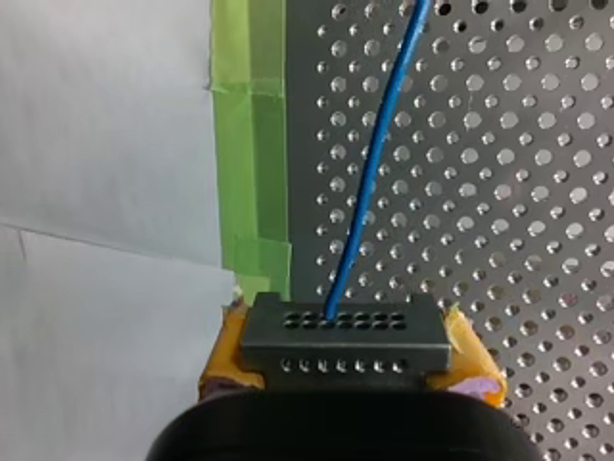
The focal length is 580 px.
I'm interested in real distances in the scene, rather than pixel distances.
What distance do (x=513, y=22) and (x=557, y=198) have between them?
99 mm

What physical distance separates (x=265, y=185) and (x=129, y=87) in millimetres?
118

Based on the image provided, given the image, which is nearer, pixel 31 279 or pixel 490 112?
pixel 490 112

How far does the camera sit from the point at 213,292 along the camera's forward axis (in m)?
0.409

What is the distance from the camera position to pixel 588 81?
11.97 inches

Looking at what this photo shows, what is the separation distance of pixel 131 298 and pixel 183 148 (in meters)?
0.123

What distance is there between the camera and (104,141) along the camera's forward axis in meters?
0.419

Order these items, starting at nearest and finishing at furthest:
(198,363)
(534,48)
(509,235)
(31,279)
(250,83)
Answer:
(534,48), (509,235), (250,83), (198,363), (31,279)

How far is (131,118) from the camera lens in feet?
1.336

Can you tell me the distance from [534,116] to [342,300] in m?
0.161

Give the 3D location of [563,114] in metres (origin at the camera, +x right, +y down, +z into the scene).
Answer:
(0.139, -0.063, 0.311)

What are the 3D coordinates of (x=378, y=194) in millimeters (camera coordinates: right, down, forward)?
(44, -22, 354)

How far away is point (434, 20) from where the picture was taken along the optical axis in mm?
325

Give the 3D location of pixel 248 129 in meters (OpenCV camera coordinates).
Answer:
(-0.037, -0.065, 0.376)

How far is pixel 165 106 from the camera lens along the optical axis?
39.5 centimetres

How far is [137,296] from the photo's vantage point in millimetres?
436

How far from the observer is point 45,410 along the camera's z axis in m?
0.505

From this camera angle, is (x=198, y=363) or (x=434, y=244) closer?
(x=434, y=244)

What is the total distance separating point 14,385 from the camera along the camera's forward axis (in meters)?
0.511

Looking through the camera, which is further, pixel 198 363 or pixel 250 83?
pixel 198 363

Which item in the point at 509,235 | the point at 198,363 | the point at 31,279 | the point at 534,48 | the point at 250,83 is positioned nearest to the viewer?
the point at 534,48

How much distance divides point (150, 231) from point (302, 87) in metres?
0.153

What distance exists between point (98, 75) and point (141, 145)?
5.5 cm
